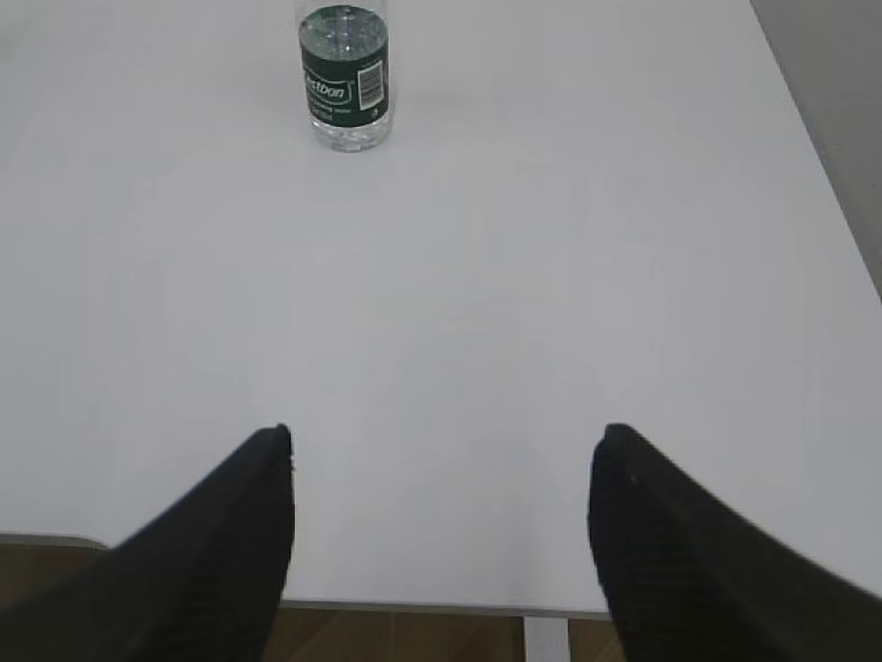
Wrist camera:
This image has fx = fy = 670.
### I need the distance from the fingertips to the bottle.
The bottle sits 36.1 cm from the gripper's fingertips.

